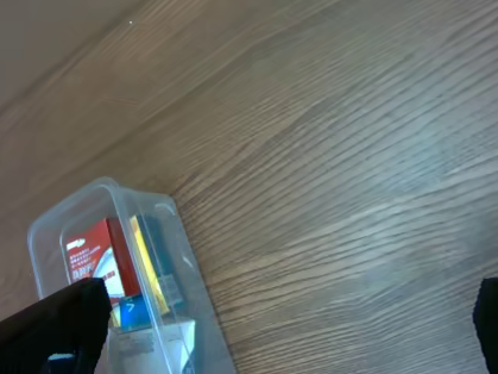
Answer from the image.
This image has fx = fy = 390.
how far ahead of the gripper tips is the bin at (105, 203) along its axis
approximately 27.1 cm
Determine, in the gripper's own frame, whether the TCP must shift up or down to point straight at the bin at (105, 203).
down
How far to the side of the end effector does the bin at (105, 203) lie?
left by 19.0 cm
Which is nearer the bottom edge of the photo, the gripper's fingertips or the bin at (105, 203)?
the gripper's fingertips
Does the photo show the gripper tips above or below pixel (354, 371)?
above
